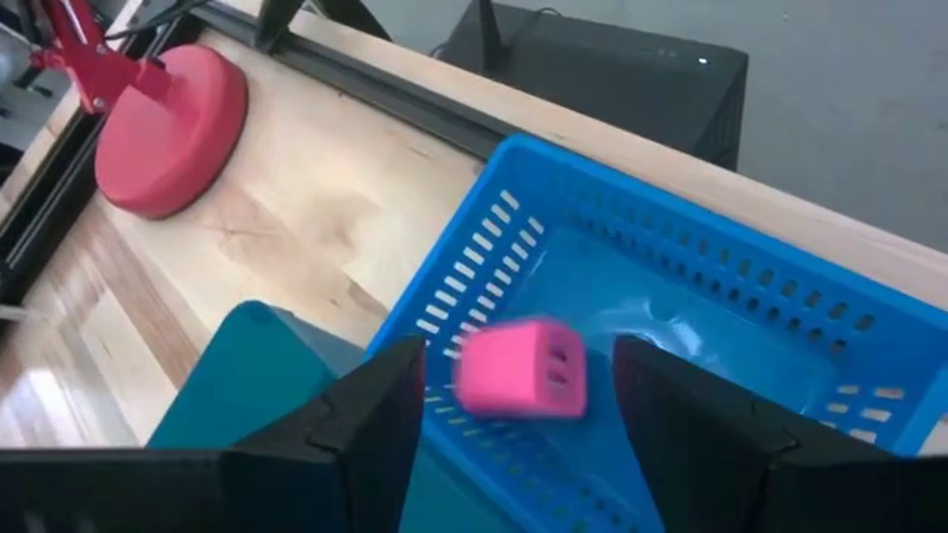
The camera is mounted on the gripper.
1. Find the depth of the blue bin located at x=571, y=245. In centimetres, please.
About 23 cm from the camera.
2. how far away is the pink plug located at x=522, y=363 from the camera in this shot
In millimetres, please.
171 mm, roughly.
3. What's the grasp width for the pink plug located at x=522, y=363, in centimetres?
About 3 cm, judging by the image.
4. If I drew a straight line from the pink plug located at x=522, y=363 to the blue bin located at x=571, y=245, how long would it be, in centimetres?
Straight line: 8 cm.
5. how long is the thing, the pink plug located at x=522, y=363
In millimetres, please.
Looks like 50 mm.
